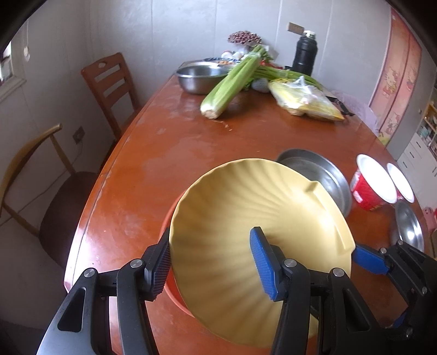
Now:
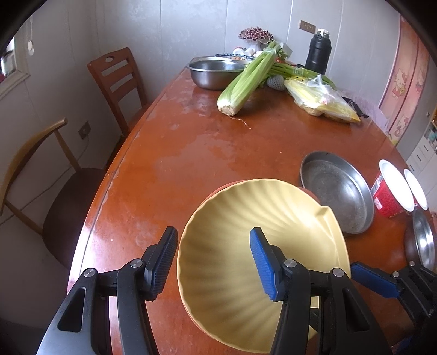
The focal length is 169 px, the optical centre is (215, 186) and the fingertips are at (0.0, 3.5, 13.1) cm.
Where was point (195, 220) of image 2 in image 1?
[181, 210]
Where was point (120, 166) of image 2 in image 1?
[112, 167]
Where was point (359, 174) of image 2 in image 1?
[336, 169]
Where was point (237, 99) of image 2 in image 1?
[219, 103]
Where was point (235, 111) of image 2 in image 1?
[216, 115]
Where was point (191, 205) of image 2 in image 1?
[173, 199]
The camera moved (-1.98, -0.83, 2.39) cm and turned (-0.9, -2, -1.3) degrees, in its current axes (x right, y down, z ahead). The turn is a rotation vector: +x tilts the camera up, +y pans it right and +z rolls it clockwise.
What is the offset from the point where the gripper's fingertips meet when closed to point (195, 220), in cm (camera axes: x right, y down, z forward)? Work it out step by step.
Match in image 1: (181, 210)
Lens distortion: too large to triangulate
Depth: about 14.0 cm
Right of the camera = (x - centre x) * depth / focal length = (195 - 215) * 14.0 / 169 = -1.7 cm
Down from the camera = (y - centre y) * depth / focal length = (220 - 186) * 14.0 / 169 = 2.8 cm
Offset = (right, down, depth) - fingertips = (-1.7, 2.8, 14.0) - (0.0, 3.5, 13.1) = (-1.7, -0.7, 0.9) cm
Would the fingertips close on that exact spot? maybe
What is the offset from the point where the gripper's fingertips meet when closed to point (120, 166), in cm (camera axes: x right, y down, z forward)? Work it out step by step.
Match in image 1: (112, 167)
Lens distortion: too large to triangulate
Depth: about 22.1 cm
Right of the camera: about -14.2 cm
Down from the camera: about -3.0 cm
Offset = (right, down, depth) - fingertips = (-14.2, -3.0, 22.1) - (0.0, 3.5, 13.1) = (-14.2, -6.5, 9.0) cm
Would the fingertips close on that exact spot? no
